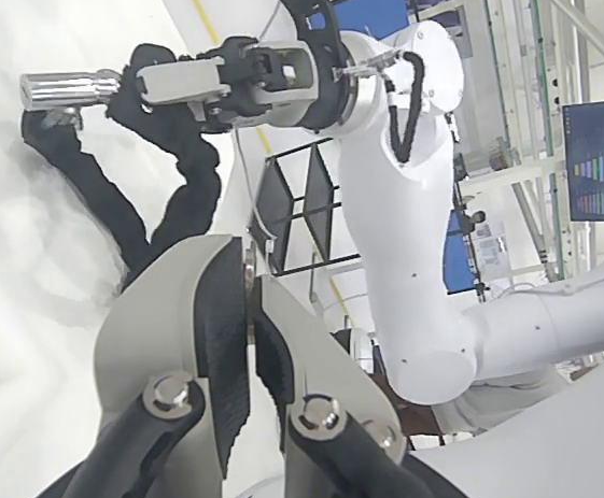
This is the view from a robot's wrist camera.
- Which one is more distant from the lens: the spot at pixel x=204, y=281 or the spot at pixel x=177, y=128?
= spot at pixel x=177, y=128
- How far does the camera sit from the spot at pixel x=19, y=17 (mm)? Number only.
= 399
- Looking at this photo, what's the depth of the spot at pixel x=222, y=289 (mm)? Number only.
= 118
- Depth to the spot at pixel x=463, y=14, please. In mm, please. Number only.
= 5550
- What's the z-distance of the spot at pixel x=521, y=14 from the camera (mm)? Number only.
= 5480
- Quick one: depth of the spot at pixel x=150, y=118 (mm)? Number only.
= 316
